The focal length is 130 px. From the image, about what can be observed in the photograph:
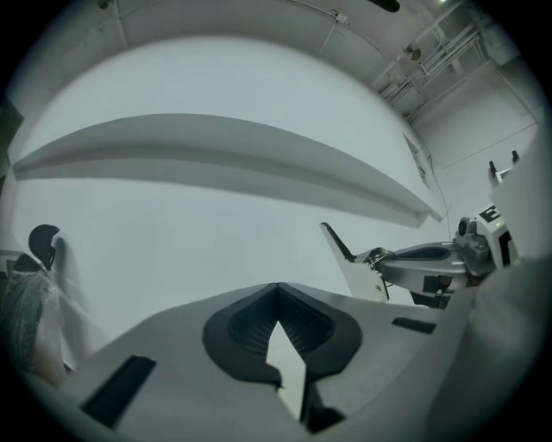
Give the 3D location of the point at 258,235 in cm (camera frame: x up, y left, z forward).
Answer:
(-5.0, 6.0, 42.8)

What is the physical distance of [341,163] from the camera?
18.29 inches

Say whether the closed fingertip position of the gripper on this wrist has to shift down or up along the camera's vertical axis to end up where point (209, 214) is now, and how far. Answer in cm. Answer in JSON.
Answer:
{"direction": "up", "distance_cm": 7.2}

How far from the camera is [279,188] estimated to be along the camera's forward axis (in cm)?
48.4

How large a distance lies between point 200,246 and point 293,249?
310 mm

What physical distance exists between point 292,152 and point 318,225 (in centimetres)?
29.6

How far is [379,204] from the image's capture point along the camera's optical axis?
0.662 meters

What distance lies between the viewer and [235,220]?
0.415 meters

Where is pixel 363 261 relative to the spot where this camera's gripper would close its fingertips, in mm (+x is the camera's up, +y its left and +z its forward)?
(6, -92, 20)

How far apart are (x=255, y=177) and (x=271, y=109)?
24.1 centimetres

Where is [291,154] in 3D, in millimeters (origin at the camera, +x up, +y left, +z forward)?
(243, -55, 452)

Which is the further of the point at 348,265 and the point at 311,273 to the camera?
the point at 311,273

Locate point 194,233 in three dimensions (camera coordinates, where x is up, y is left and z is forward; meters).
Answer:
(-0.042, 0.257, 0.370)

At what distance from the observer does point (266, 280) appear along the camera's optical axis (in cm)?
40.8

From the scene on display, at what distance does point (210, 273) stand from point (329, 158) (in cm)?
57.6

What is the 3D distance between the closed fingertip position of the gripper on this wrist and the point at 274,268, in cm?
33.1

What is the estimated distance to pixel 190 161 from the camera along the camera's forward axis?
1.321ft

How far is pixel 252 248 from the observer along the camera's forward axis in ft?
1.359

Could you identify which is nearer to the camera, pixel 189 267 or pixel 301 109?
pixel 189 267

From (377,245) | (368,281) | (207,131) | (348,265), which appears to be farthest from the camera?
(377,245)

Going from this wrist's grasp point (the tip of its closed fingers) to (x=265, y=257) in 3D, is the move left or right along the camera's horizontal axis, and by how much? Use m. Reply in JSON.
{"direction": "left", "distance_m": 0.045}

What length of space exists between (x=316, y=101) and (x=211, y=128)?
451 millimetres

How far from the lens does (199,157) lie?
416 millimetres

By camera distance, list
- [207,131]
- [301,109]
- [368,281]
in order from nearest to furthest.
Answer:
[368,281] → [207,131] → [301,109]

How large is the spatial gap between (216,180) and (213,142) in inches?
5.48

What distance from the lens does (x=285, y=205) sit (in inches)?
18.80

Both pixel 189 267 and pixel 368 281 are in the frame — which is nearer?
pixel 368 281
